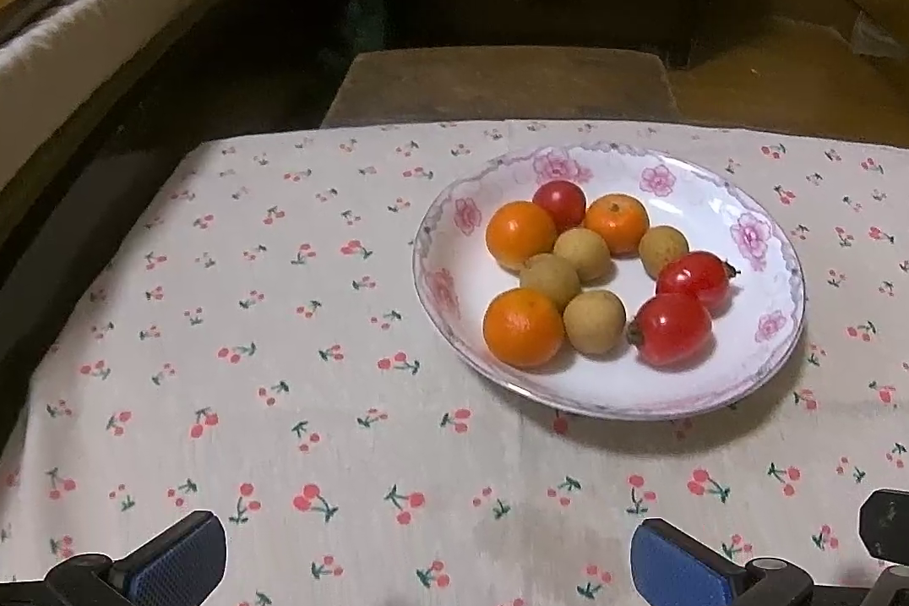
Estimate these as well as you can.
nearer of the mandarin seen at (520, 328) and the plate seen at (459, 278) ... the mandarin
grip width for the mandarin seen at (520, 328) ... 3 cm
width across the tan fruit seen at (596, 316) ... 3 cm
